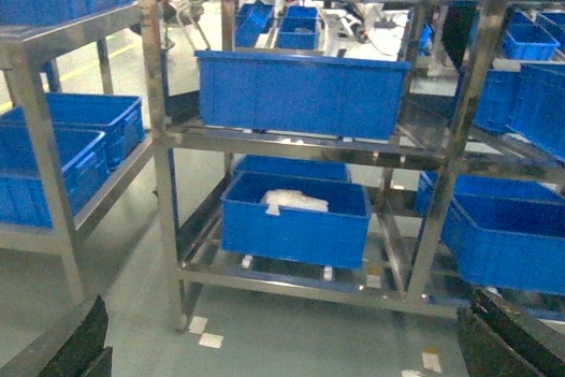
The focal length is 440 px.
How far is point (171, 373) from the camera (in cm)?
125.1
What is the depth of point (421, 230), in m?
1.047
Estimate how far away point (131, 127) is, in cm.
159.4
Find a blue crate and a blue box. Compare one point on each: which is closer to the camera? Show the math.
Blue crate: pixel (330, 238), depth ≈ 122.8 cm
Blue box: pixel (260, 91), depth ≈ 100.2 cm
Depths: 100.2 < 122.8
Closer to the camera: blue box
